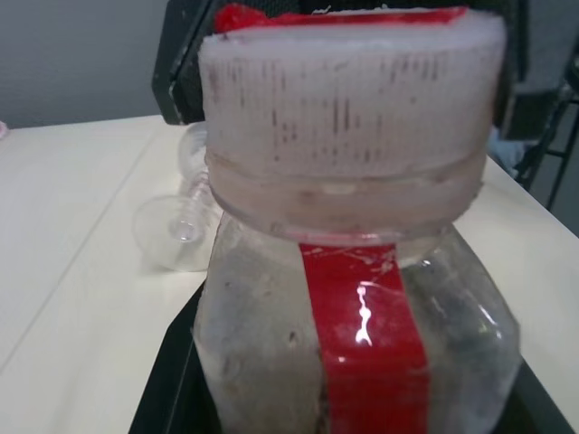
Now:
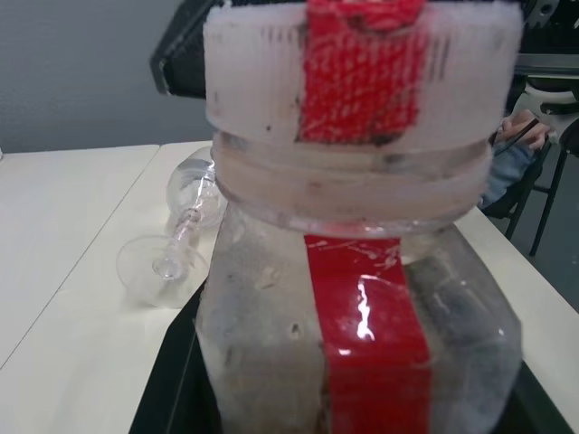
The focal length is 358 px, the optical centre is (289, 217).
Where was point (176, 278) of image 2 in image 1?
[193, 240]
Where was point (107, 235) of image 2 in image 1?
[119, 202]
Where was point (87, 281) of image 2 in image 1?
[103, 247]
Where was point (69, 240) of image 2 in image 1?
[81, 208]
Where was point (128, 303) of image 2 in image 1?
[145, 267]
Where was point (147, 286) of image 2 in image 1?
[164, 249]
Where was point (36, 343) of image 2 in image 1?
[57, 308]
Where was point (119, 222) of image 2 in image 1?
[131, 189]
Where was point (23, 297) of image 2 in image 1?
[40, 265]
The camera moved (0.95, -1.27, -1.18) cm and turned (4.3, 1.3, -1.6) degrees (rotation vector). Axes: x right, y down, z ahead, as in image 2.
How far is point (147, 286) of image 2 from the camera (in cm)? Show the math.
Match in image 1: (164, 249)
Lens distortion: small
Without the rotation = (164, 249) rotated by (-4.3, -1.3, 1.6) degrees = (152, 273)
Shift in y = 273 - 286 = -13 px
Pixels from centre = 273 - 217 = 56 px
Depth = (focal length * move down - pixels from centre * move ahead) / shift = (358 * (-1.27) - 56 * (-1.18)) / (-13) = (-454.66 - (-66.08)) / (-13) = -388.58 / (-13) = 29.9 cm
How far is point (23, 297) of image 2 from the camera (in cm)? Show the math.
Match in image 1: (40, 265)
Lens distortion: too large to triangulate
Depth by eye ≈ 29.5 cm
